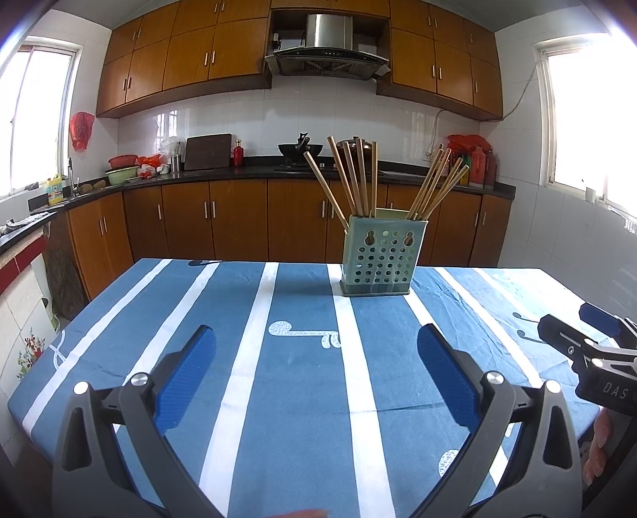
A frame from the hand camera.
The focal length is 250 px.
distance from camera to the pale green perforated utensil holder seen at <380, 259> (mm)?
I'd estimate 395 mm.
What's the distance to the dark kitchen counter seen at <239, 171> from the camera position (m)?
Depth: 1.455 m.
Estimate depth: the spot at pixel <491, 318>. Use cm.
Estimated at 35.2 cm.
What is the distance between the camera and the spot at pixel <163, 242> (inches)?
Around 59.2 in.
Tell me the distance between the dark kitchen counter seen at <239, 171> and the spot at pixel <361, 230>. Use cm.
Close to 133.7 cm.
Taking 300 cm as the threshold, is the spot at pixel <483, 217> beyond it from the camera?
no
